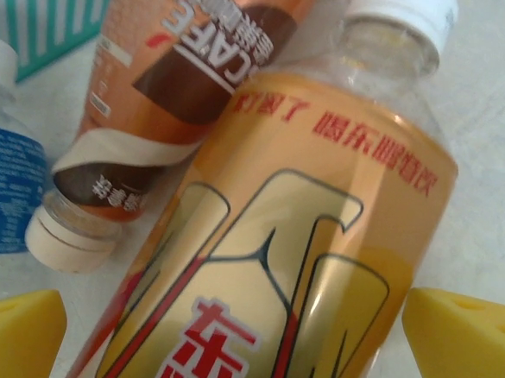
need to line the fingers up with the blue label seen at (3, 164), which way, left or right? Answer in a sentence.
In the photo, the blue label seen at (3, 164) is found to the left of the gripper.
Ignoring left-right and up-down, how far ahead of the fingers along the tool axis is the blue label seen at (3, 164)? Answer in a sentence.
The along-axis distance from the fingertips to the blue label seen at (3, 164) works out to 0.045 metres.
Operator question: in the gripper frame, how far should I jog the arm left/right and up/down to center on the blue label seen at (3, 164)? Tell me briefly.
It's 0.084 metres to the left and 0.023 metres up.
